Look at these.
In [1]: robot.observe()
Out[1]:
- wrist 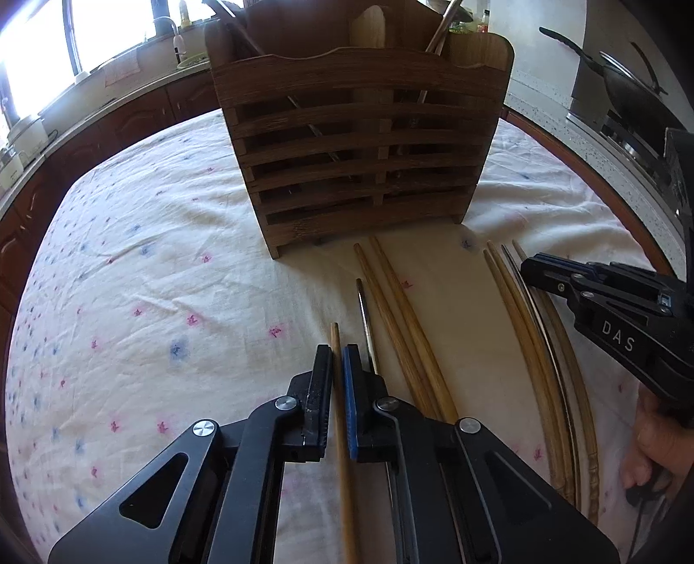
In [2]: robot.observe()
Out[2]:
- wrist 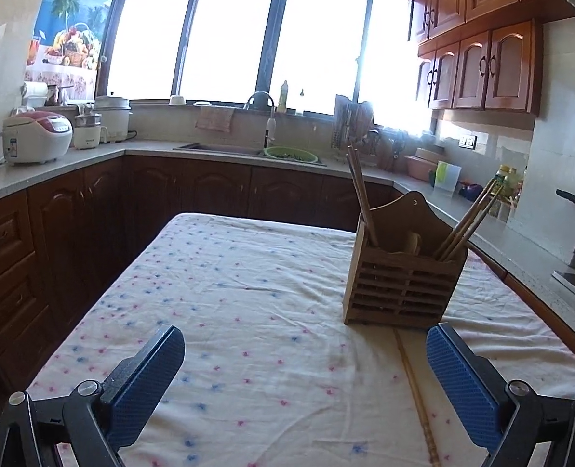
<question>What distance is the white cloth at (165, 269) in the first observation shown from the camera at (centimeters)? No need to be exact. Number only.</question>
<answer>16</answer>
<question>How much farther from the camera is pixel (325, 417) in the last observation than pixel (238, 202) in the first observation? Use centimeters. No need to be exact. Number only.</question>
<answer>4</answer>
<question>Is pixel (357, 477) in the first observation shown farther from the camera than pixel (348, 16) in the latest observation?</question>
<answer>No.</answer>
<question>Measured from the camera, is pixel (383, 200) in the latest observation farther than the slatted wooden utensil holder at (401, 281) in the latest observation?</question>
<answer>Yes.</answer>
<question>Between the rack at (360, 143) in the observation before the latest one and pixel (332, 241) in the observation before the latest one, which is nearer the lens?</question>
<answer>rack at (360, 143) in the observation before the latest one</answer>
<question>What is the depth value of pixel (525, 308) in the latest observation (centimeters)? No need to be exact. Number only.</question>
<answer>46</answer>
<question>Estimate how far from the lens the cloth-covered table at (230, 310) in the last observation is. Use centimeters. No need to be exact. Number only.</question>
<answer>39</answer>
